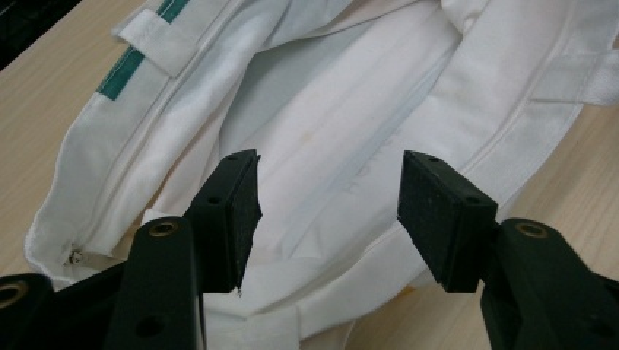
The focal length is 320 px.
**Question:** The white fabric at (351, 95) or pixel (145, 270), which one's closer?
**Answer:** That would be pixel (145, 270).

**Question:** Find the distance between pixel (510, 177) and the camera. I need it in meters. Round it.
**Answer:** Roughly 0.14 meters from the viewpoint.

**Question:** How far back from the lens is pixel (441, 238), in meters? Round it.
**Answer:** About 0.08 meters.

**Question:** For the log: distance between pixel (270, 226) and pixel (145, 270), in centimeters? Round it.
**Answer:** Best guess: 14 centimeters.

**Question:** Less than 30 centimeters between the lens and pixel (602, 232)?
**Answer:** yep

